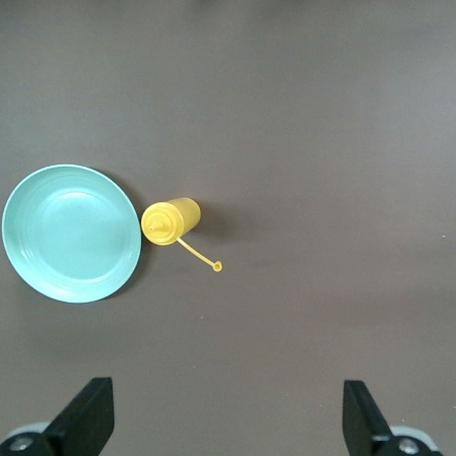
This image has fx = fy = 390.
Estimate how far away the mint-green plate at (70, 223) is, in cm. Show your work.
Actual size ≈ 19.8 cm
Opposite edges: (71, 165), (71, 302)
Apparent size = 302 - 165 = 137 px
Distance from the camera = focal length · actual size / apparent size = 390 · 19.8 / 137 = 56.4 cm
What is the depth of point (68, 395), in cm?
62.7
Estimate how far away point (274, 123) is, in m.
0.548
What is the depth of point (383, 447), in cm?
10.6
